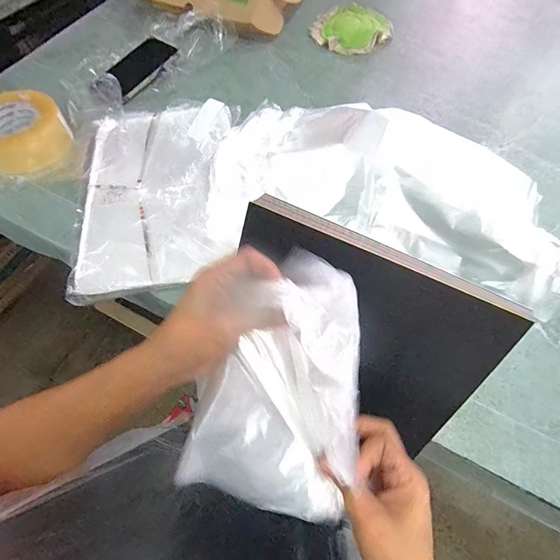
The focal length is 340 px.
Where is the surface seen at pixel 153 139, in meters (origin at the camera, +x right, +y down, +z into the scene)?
(-0.204, -0.227, 0.555)

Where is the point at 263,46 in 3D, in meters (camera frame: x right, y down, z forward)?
(-0.033, -0.462, 0.681)

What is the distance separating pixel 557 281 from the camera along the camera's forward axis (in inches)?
14.16

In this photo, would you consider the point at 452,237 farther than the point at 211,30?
No

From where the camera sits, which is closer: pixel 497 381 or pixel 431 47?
pixel 497 381

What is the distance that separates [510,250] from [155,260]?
0.422 m

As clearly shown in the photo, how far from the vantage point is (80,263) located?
0.454 meters

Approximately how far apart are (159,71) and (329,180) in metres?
0.441

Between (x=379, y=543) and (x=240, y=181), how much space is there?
1.423 ft

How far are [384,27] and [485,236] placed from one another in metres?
0.612

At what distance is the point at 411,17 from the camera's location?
0.802 m

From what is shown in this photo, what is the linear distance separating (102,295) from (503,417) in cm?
50.1

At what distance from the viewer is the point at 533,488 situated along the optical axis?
355mm

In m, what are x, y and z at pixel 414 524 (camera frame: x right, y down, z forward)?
(0.092, 0.168, 0.237)

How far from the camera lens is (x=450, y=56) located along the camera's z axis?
0.721 metres

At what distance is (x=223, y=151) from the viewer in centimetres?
51.0

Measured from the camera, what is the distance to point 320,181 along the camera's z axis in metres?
0.451

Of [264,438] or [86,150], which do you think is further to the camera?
[86,150]

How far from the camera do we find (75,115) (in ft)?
1.975

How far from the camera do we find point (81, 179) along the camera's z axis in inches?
20.49

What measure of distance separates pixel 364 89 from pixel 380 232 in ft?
1.254

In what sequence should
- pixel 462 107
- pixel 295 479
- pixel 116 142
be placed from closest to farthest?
pixel 295 479, pixel 116 142, pixel 462 107

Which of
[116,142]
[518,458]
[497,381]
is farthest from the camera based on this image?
[116,142]
